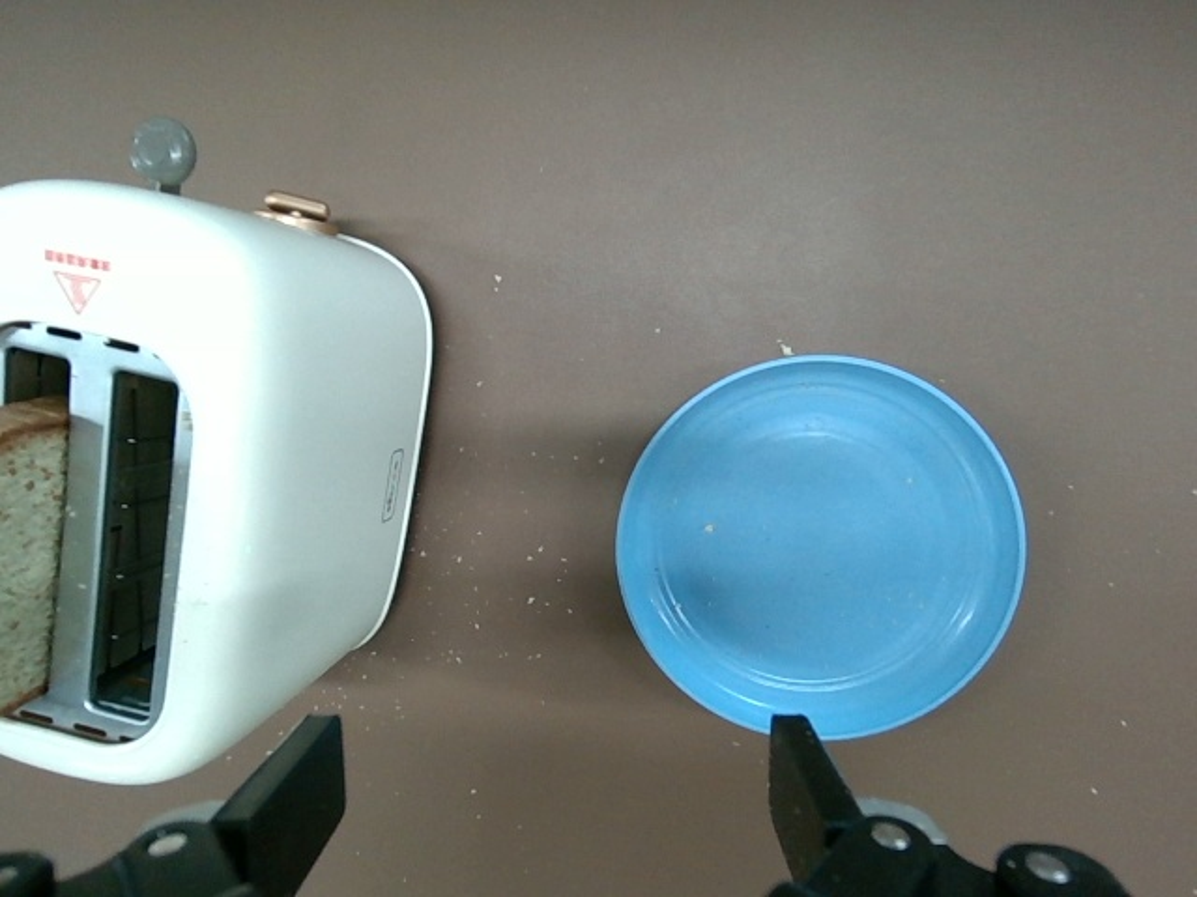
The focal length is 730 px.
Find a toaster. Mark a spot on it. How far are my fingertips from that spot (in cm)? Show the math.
Where the fingertips would meet: at (559, 731), depth ≈ 16.4 cm
Toaster: at (238, 355), depth ≈ 24.3 cm
Forward = object depth - fingertip depth = 24.3 - 16.4 = 7.9 cm
Right of the fingertips ≈ -11.3 cm
Down from the fingertips ≈ -9.7 cm
Distance = sqrt(forward^2 + right^2 + down^2) = sqrt(7.9^2 + (-11.3)^2 + (-9.7)^2) = 16.9 cm
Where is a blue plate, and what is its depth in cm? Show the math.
Position in the image: (820, 542)
Edge pixels: (618, 547), (1025, 547)
Apparent size = 1025 - 618 = 407 px
Physical size ≈ 19.9 cm
Distance = focal length * physical size / apparent size = 730 * 19.9 / 407 = 35.7 cm
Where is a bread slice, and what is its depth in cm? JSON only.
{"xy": [34, 428], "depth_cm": 24.4}
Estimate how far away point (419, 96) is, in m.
0.376
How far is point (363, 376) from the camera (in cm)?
31.3
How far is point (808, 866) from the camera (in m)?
0.116
